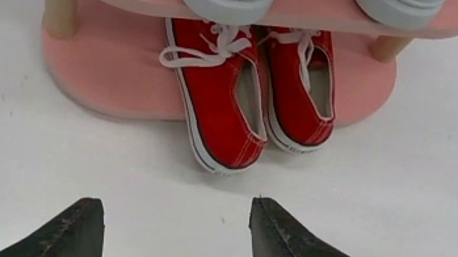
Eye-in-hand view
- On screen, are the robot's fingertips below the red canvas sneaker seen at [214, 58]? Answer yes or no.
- yes
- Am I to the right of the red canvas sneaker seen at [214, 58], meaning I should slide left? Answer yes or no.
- no
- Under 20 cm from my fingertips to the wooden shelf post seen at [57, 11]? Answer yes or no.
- no
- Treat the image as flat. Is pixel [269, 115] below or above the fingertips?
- above
